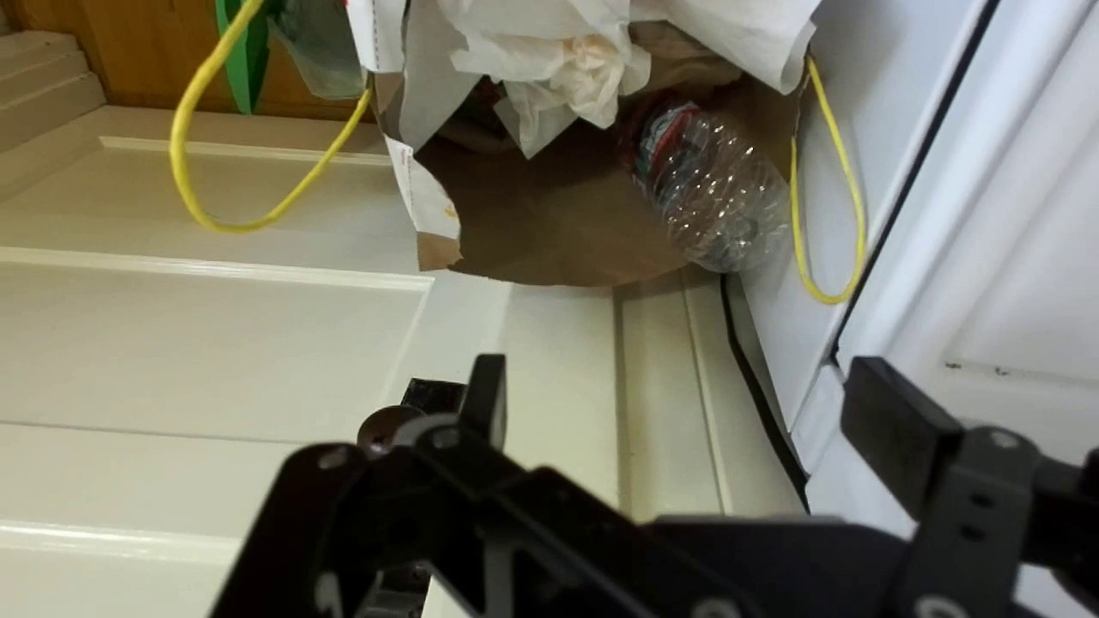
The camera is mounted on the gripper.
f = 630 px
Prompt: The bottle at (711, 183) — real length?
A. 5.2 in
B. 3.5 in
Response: A. 5.2 in

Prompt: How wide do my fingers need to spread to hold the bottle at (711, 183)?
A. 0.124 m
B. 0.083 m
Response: B. 0.083 m

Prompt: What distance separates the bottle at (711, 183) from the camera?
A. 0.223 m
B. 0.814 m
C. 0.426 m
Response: C. 0.426 m

